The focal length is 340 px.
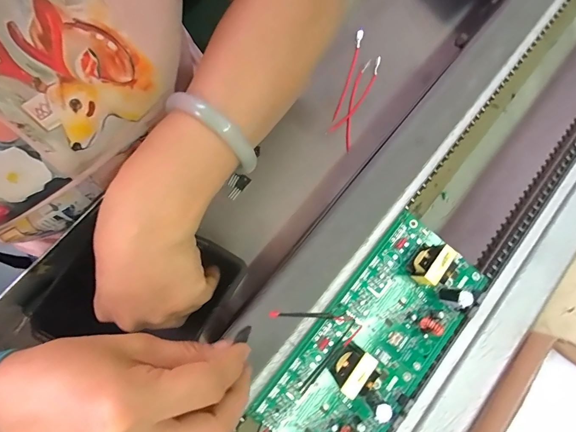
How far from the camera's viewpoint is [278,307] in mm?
282

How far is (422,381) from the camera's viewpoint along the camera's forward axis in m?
0.28

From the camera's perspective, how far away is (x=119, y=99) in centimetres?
22.7

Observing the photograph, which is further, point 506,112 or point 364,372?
point 506,112

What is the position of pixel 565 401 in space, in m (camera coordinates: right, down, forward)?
(0.250, 0.167, 0.288)

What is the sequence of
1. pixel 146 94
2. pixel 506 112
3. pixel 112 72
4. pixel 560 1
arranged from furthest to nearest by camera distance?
pixel 506 112
pixel 560 1
pixel 146 94
pixel 112 72

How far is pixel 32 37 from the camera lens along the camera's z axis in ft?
0.60

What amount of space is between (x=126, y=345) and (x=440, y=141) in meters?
0.30

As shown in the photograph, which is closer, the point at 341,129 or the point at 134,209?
the point at 134,209

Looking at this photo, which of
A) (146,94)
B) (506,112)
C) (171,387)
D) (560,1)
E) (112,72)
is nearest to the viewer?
(171,387)

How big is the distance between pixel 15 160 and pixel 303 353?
0.791ft

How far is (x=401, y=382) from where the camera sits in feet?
0.93

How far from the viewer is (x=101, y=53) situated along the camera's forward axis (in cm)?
20.2

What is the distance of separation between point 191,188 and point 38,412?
0.448 feet

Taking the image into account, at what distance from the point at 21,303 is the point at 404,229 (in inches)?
13.75

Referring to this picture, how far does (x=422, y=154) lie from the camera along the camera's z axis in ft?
1.01

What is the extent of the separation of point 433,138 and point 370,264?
13.2 centimetres

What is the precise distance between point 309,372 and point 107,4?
28.7 centimetres

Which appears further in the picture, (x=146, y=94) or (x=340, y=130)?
(x=340, y=130)

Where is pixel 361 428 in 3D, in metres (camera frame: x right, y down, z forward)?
(0.059, 0.169, 0.264)

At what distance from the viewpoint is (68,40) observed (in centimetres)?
19.0

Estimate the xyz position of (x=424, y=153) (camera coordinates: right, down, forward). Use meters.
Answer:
(0.128, -0.058, 0.307)

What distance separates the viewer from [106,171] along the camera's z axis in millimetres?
303
